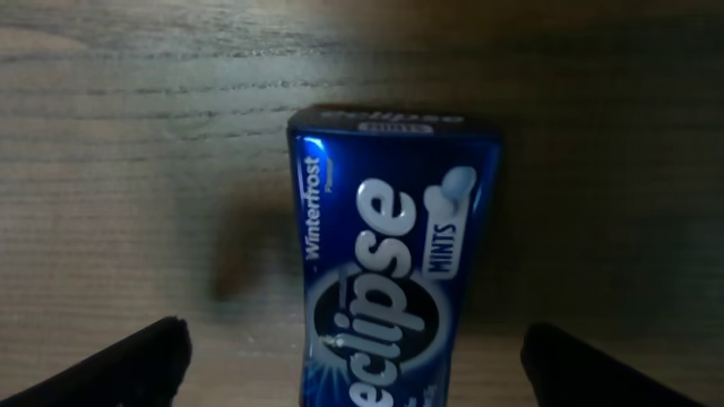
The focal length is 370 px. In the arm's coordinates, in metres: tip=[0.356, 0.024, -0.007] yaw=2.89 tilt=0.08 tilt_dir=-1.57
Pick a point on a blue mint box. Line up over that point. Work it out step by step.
Blue mint box: pixel (389, 260)
Spot straight below the gripper: (361, 320)
Offset right in the image ≈ 0.006 m
Offset up in the image ≈ 0.030 m
Image right, in the arm's axes = (cos(yaw), sin(yaw)) = (cos(2.89), sin(2.89)) = (-0.969, 0.249)
Image up, in the arm's axes = (-sin(yaw), cos(yaw)) = (-0.249, -0.969)
Move = offset right × image right + offset up × image up = 0.006 × (-0.969, 0.249) + 0.030 × (-0.249, -0.969) = (-0.013, -0.028) m
Target = tip + move = (0.356, 0.024) + (-0.013, -0.028) = (0.343, -0.004) m
Distance to move = √((-0.013)² + (-0.028)²) = 0.031 m
Lined up before moving (within 0.02 m)? 0.031 ≥ 0.02, so no
